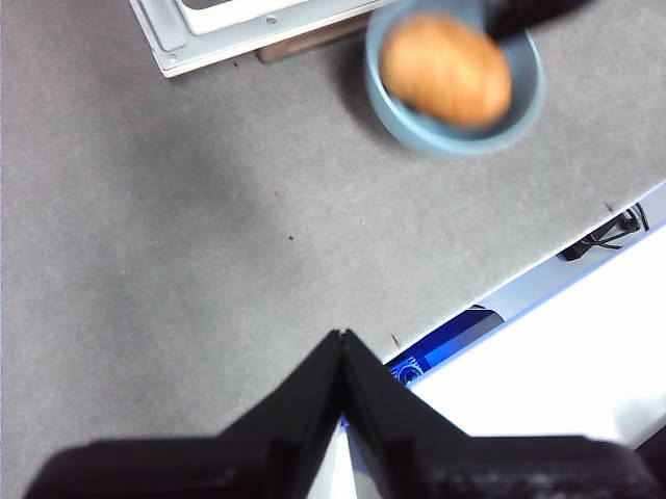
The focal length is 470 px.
**If the gripper was sweeping leftward in the camera view to line up with the orange-brown potato at (440, 64) and stopped now, which describes its error, stopped short or overshot?**
overshot

**Which direction of camera yaw, left or right, would take the orange-brown potato at (440, 64) farther from the middle of the image?**
left

